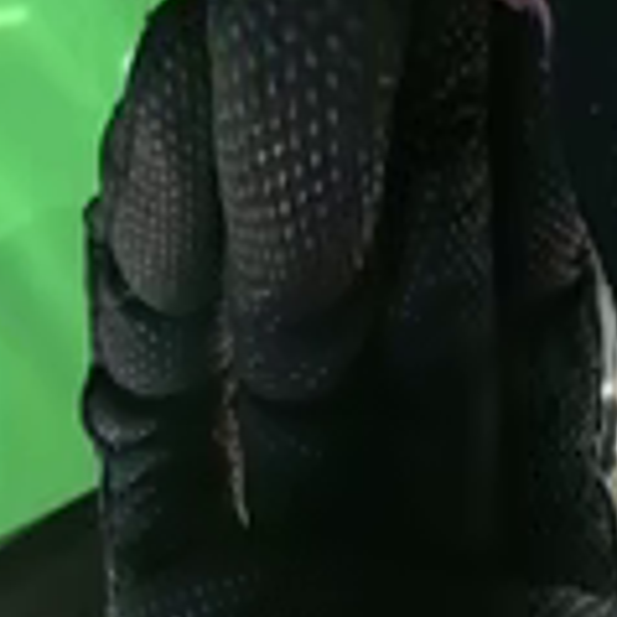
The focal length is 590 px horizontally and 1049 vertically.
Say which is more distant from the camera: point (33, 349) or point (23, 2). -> Point (33, 349)
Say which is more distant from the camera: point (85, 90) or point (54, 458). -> Point (54, 458)
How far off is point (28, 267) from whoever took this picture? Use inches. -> 44.8 inches
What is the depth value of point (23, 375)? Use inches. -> 47.0 inches
